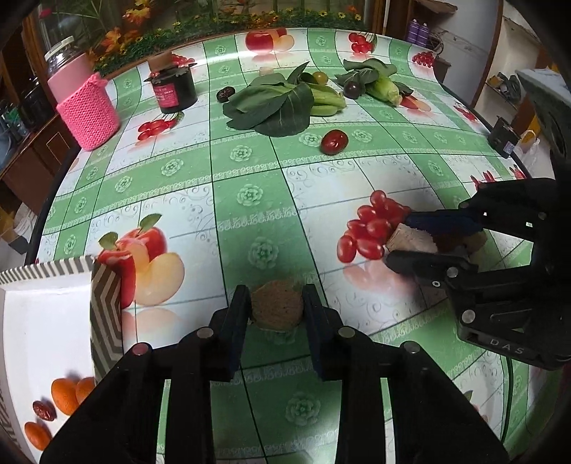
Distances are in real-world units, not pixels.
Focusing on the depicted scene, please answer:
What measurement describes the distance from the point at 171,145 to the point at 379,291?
23.6 cm

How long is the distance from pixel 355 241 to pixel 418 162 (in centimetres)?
12.9

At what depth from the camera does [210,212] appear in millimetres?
159

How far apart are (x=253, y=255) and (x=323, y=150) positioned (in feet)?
0.367

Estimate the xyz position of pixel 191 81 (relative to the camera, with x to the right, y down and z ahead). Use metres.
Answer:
(-0.113, -0.205, 0.228)

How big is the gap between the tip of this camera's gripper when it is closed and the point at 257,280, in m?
0.012

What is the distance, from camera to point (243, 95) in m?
0.206

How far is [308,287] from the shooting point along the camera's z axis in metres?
0.117

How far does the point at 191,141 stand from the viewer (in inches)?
8.13

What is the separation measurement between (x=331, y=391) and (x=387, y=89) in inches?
13.44

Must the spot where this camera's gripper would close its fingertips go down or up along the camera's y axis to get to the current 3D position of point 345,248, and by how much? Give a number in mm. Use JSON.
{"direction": "up", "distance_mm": 25}

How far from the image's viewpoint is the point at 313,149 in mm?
191

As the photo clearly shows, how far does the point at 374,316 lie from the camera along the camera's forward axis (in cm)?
11.9

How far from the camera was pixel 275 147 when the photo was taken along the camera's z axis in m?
0.192

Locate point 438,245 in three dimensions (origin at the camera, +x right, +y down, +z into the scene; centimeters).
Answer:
(12.5, 0.9, 13.4)

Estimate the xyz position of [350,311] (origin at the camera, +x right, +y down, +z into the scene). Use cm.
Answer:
(4.5, 4.7, 12.1)

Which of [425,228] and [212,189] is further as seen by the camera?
[212,189]

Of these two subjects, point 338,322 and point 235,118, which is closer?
point 338,322

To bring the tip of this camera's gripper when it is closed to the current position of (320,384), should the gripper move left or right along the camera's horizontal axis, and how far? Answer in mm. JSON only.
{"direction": "right", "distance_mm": 26}

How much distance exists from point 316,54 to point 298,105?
25.2cm

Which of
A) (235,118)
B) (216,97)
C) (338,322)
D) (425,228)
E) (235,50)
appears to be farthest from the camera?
(235,50)

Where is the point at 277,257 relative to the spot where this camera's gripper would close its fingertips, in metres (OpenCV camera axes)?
(0.002, -0.020, 0.010)

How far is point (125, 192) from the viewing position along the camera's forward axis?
176mm

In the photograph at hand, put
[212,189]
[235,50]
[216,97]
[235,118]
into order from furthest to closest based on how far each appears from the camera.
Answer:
[235,50] → [216,97] → [235,118] → [212,189]

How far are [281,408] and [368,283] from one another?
0.305 feet

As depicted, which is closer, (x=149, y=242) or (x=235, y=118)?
(x=149, y=242)

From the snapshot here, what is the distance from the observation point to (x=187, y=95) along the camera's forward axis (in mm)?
237
